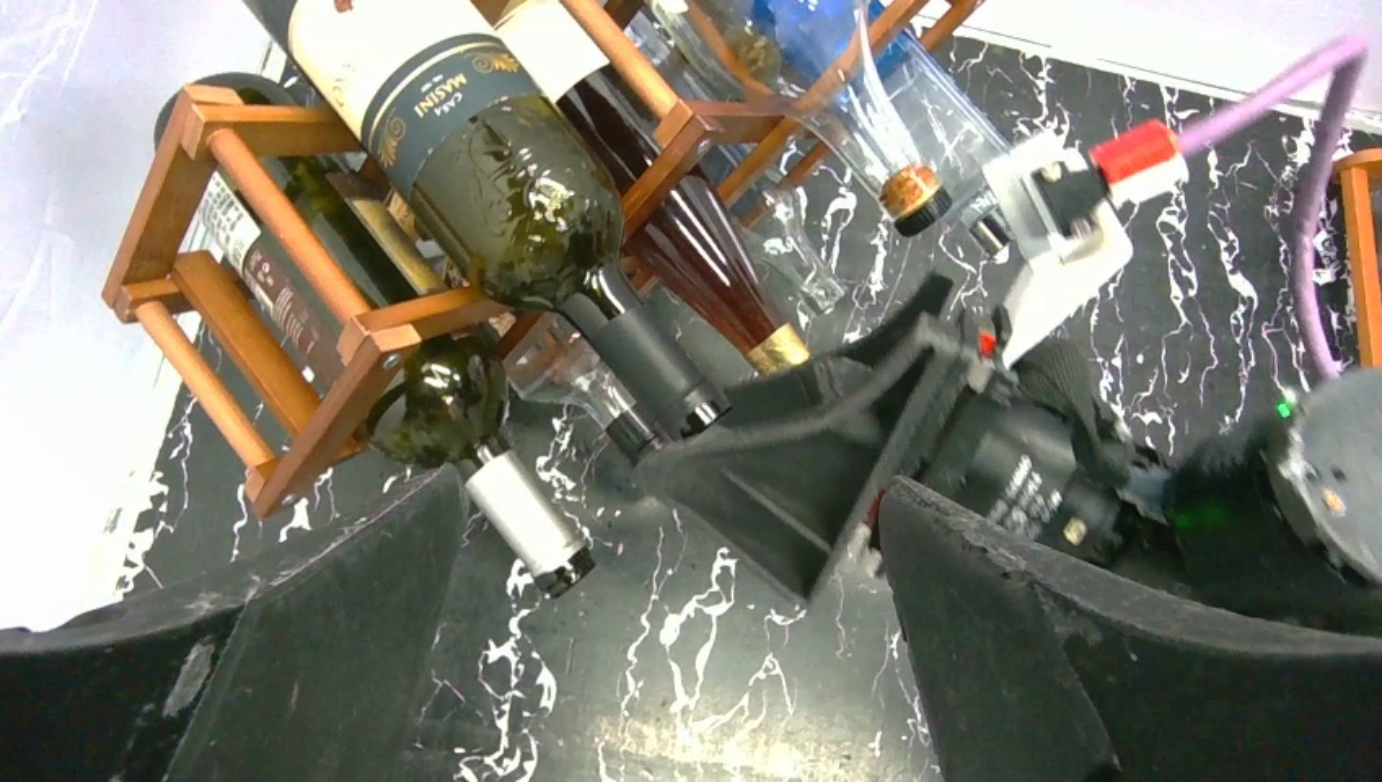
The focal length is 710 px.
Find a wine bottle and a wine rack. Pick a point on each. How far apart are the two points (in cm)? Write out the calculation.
Wine bottle: at (501, 180), depth ~ 26.3 cm
Wine rack: at (222, 134), depth ~ 27.0 cm
Gap across the image ~ 11.2 cm
Depth gap = 27.0 - 26.3 = 0.7 cm
Total distance = sqrt(gap across the image**2 + depth gap**2) = sqrt(11.2**2 + 0.7**2) = 11.2 cm
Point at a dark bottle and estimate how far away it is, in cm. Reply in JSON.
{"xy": [688, 243], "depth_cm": 36.9}
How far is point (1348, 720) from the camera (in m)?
0.049
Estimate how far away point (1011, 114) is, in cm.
58.9
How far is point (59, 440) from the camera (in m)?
0.429
